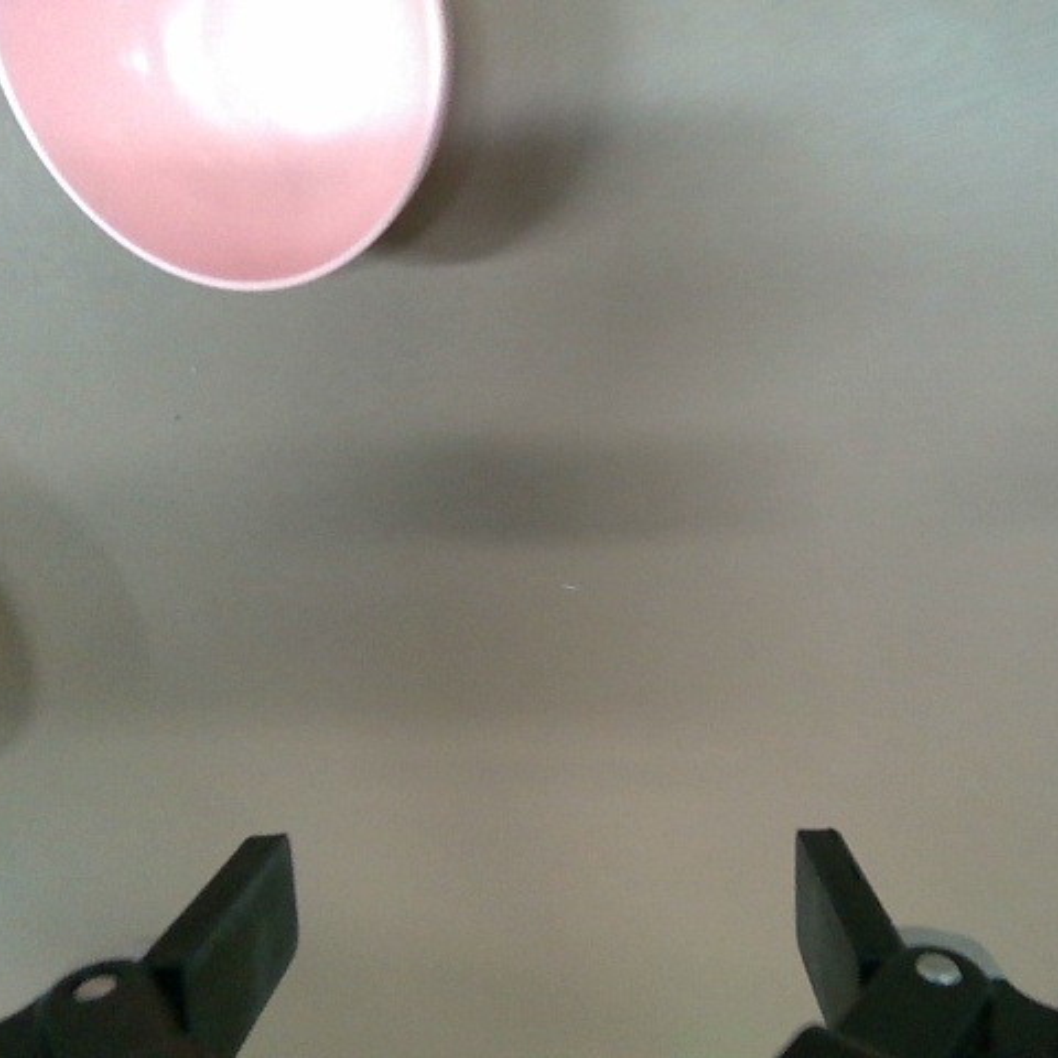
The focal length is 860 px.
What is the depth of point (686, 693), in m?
0.369
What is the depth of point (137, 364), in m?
0.347
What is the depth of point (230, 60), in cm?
28.0
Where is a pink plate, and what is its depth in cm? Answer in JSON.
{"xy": [243, 142], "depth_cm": 28.9}
